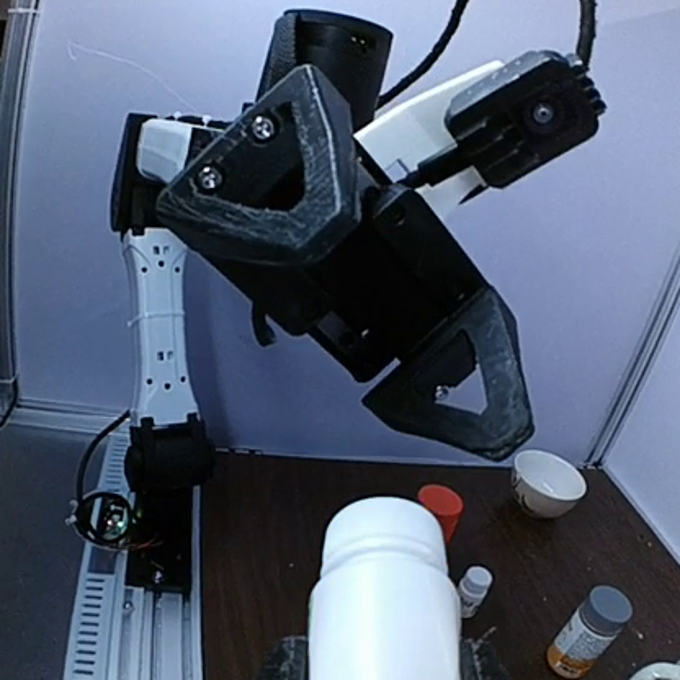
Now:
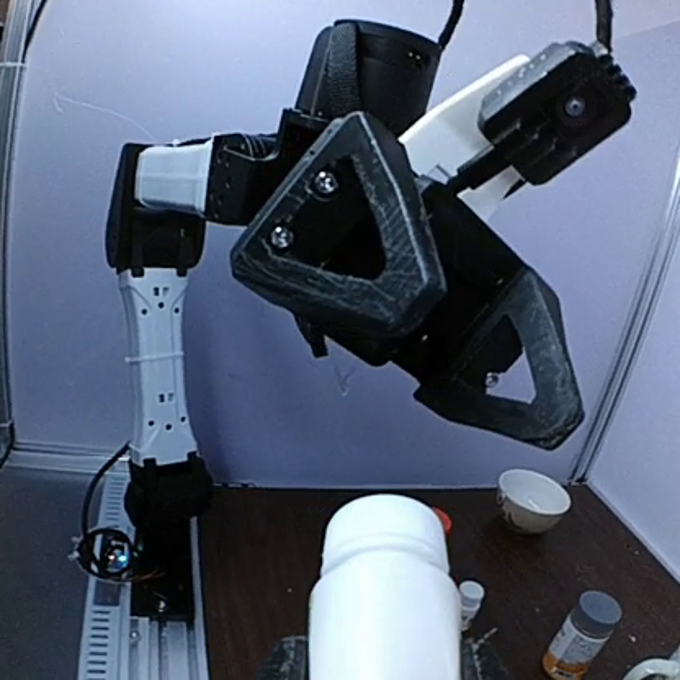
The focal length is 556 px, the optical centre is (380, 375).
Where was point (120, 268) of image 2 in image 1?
[122, 231]
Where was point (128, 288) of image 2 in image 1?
[129, 247]
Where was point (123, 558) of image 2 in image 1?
[121, 524]
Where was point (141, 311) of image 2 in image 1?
[141, 269]
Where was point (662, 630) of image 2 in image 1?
[672, 628]
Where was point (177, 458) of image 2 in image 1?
[176, 419]
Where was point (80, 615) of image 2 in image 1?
[74, 582]
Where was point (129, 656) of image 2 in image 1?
[122, 627]
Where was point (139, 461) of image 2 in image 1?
[137, 421]
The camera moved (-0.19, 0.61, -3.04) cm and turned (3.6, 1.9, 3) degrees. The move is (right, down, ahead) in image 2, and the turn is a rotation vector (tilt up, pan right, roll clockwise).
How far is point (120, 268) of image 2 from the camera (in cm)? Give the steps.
In image 1: (122, 231)
Lens distortion: too large to triangulate
Estimated depth ≈ 47.7 cm
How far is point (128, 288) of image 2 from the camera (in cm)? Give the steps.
In image 1: (129, 247)
Lens distortion: too large to triangulate
Estimated depth ≈ 48.6 cm
